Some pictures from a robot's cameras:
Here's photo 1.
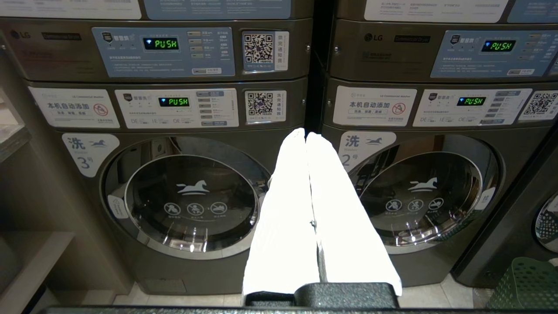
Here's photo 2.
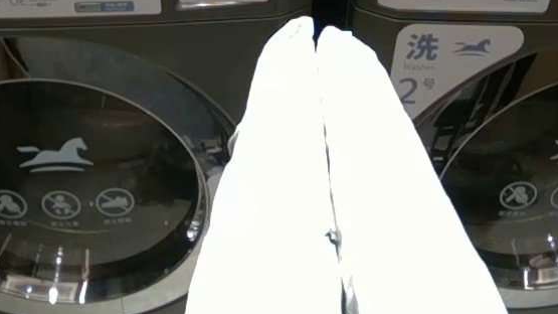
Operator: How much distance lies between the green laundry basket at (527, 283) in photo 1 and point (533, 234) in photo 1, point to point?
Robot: Around 18 cm.
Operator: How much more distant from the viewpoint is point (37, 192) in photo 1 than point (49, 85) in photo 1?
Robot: Something like 23 cm.
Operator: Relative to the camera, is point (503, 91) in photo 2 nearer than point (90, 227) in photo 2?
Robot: yes
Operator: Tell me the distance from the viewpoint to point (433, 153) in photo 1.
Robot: Roughly 83 cm.
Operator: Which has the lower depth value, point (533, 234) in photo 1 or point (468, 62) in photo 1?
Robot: I'd say point (468, 62) in photo 1.
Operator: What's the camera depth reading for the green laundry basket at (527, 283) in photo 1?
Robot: Close to 104 cm.
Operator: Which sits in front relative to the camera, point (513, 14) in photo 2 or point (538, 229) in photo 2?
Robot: Point (513, 14) in photo 2, I think.
